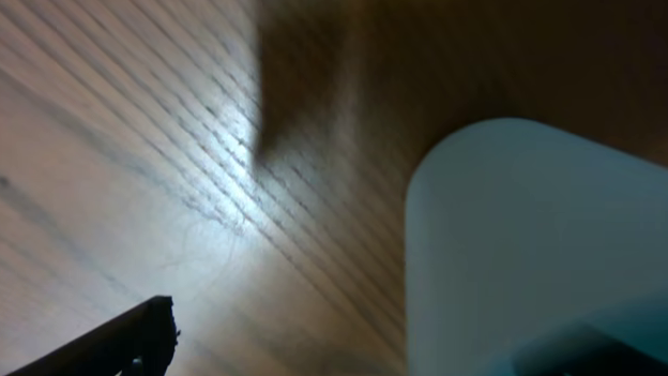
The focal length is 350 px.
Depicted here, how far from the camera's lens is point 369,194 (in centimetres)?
12.8

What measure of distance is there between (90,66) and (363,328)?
5.80 inches

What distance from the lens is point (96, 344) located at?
6.6 centimetres

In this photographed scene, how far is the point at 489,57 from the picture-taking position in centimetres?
10.3

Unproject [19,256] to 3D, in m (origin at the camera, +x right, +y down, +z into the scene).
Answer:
(-0.137, 0.030, 0.149)

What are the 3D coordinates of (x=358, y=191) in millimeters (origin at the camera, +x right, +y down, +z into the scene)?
(9, 1, 127)

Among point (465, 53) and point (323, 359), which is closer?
point (465, 53)

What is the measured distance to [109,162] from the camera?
0.413 feet

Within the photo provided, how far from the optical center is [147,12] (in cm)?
10.2

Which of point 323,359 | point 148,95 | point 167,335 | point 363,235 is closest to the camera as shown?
point 167,335

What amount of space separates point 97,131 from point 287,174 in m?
0.07

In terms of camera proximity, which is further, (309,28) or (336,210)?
(336,210)

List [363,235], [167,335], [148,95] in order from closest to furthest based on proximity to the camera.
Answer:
1. [167,335]
2. [148,95]
3. [363,235]

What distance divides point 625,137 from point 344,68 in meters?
0.10

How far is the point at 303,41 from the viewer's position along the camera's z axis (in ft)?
0.34

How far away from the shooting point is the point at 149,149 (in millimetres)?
123

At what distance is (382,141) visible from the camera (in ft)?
0.39

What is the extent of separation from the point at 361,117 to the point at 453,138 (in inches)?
1.22

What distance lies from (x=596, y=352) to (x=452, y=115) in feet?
0.24

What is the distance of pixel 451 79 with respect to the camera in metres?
0.11

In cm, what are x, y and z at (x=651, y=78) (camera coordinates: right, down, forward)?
(9.7, -3.4, 10.6)

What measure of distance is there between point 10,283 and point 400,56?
0.20 meters
